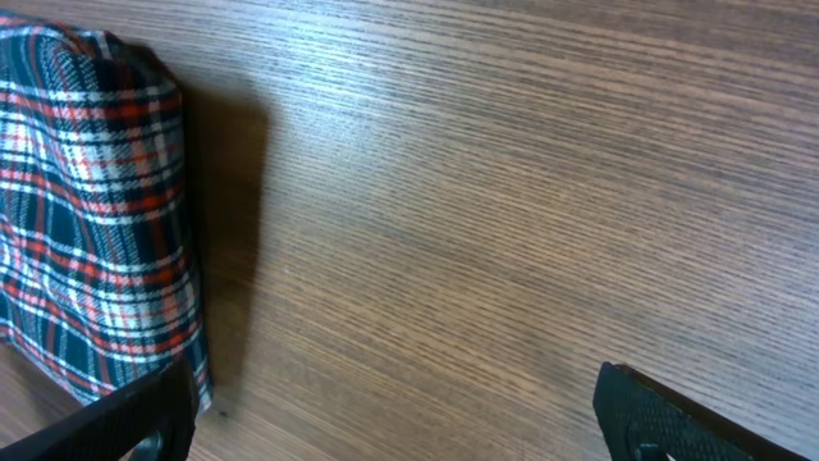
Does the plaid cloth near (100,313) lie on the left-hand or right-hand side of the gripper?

left

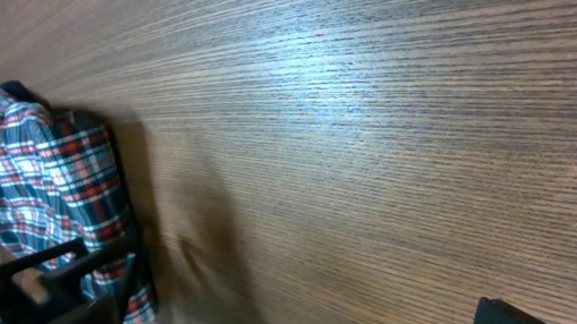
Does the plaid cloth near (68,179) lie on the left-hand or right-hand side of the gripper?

left

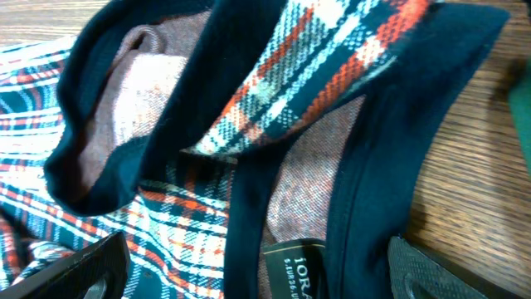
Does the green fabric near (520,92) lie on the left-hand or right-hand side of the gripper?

right

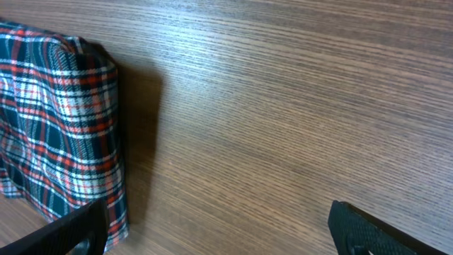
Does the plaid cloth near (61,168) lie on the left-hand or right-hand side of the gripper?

left

